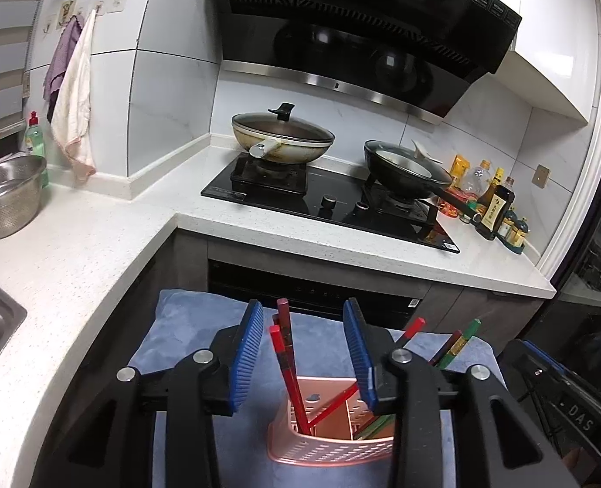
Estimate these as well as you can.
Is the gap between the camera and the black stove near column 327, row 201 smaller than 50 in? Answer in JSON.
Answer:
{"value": true}
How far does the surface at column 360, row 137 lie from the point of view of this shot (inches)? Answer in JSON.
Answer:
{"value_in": 39.8}
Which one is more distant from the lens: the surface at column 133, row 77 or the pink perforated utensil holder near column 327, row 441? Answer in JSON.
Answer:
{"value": "surface at column 133, row 77"}
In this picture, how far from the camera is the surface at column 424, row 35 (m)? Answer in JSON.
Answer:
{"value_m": 0.525}
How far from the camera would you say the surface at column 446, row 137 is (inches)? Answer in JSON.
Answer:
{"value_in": 38.4}
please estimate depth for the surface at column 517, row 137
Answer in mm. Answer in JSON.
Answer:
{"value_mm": 920}
